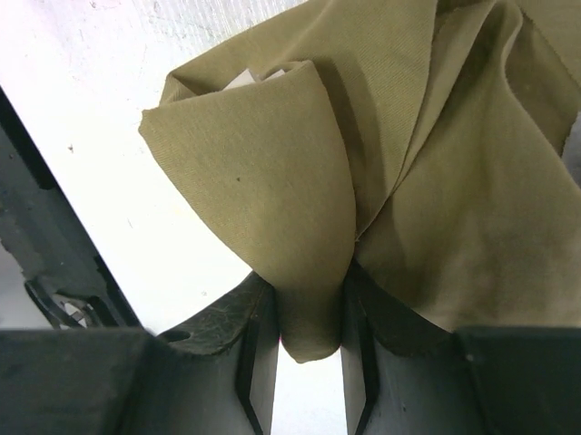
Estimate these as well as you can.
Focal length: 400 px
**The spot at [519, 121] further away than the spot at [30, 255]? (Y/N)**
N

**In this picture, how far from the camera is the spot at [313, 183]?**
99 millimeters

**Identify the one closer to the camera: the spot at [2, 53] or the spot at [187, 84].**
the spot at [187, 84]

